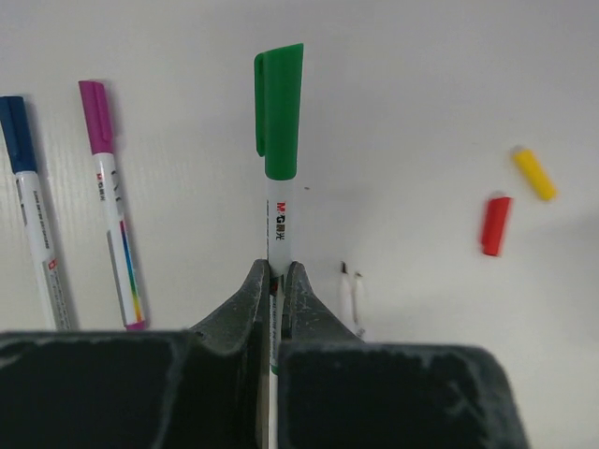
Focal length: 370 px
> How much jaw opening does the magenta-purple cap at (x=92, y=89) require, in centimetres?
About 1.2 cm
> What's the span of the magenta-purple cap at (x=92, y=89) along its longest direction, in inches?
About 1.5 in
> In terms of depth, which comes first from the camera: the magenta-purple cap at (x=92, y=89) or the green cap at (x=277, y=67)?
The green cap
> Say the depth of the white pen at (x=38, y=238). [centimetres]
About 18.5 cm
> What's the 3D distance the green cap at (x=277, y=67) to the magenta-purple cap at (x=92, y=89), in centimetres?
About 14.1 cm
